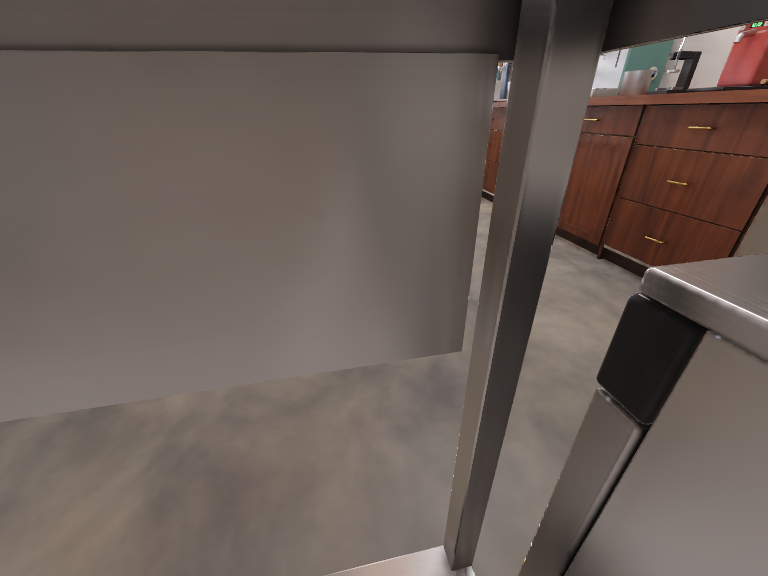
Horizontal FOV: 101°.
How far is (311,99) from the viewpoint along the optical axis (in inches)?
8.17

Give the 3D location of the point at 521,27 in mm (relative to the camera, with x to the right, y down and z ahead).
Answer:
(84, -159, 195)

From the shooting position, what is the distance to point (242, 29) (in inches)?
7.42

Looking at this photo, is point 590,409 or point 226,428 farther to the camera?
point 226,428

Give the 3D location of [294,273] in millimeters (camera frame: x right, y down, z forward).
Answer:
(-73, -12, 263)

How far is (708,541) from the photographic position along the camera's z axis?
215 mm

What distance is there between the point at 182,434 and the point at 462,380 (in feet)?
2.916

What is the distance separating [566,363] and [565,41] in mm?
1216

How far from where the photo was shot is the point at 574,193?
6.747 ft

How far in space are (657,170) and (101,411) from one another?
8.111 ft

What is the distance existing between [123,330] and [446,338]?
0.930ft

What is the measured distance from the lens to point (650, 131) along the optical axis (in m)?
1.550

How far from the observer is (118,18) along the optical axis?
0.176 m

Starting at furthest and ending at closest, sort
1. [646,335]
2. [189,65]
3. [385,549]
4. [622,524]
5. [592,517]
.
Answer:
1. [385,549]
2. [592,517]
3. [622,524]
4. [646,335]
5. [189,65]

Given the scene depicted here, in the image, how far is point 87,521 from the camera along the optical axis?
2.449ft

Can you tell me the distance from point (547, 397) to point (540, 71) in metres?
1.072

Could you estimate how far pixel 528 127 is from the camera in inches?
7.84

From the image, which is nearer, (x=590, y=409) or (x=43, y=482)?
(x=590, y=409)

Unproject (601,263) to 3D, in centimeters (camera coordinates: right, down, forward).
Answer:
(129.1, -14.5, 189.9)

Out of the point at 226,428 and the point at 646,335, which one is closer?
the point at 646,335

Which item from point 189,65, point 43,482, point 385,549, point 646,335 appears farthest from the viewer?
point 43,482

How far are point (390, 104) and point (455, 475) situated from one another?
0.431 metres

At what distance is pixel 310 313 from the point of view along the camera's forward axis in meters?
0.283
